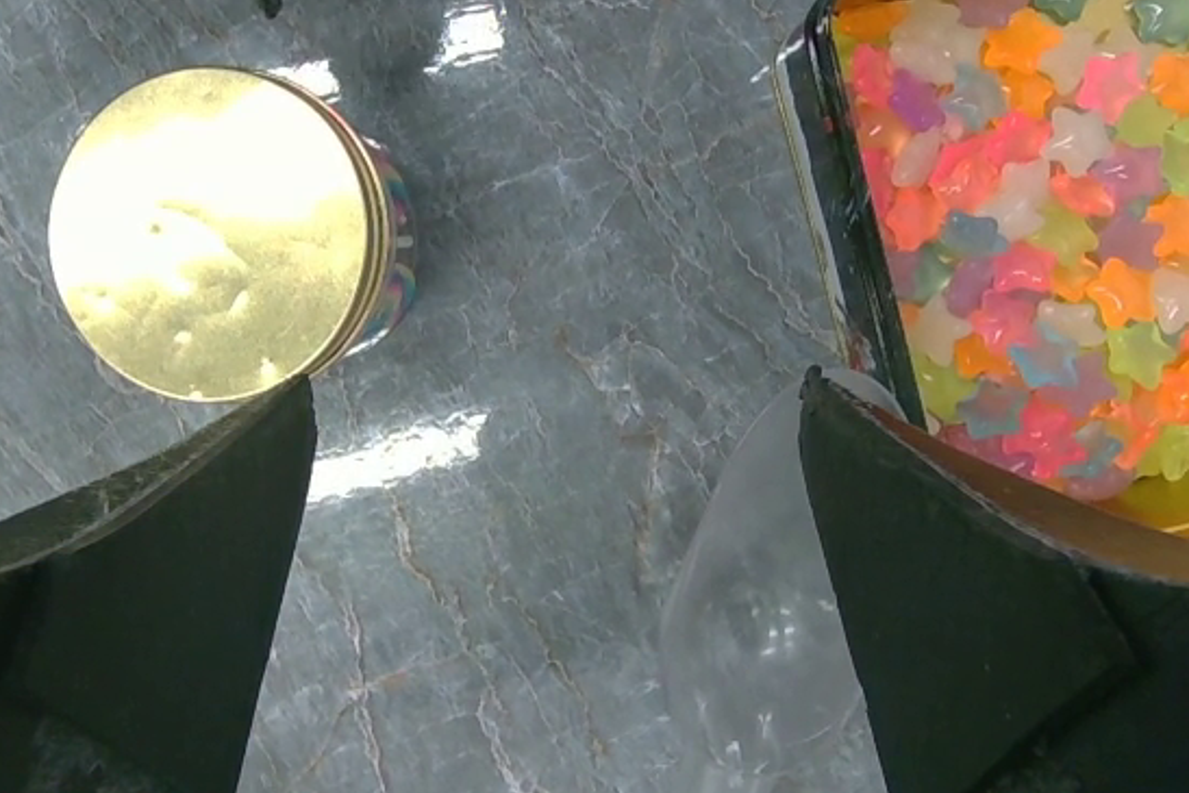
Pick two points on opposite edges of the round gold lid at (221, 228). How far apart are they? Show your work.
True span ≈ 8.1 cm
Endpoints: (61, 297), (359, 169)
Span in pixels = √((359 - 61)² + (297 - 169)²) = 324 px
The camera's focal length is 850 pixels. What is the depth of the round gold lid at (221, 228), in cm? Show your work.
Depth = focal length × true span / span in pixels = 850 × 8.1 / 324 = 21.2 cm
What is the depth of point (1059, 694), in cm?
7.2
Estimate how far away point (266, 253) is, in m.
0.204
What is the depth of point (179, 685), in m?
0.098
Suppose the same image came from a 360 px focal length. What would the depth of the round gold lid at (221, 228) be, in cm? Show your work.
Depth = focal length × true span / span in pixels = 360 × 8.1 / 324 = 9.0 cm
